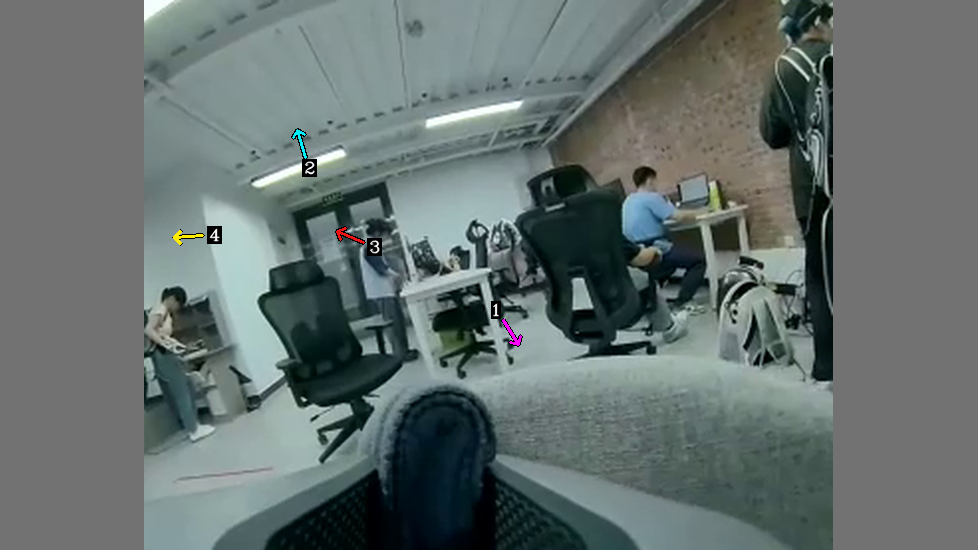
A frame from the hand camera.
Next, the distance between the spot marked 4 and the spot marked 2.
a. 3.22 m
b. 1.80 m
b
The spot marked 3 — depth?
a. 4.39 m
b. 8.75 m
a
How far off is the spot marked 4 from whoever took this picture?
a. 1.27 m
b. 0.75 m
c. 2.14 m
c
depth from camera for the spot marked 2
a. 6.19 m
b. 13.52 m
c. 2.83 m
c
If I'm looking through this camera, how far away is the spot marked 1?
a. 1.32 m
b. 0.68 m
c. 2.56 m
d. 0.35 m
c
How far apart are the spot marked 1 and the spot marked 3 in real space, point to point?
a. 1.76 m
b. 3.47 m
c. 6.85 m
b
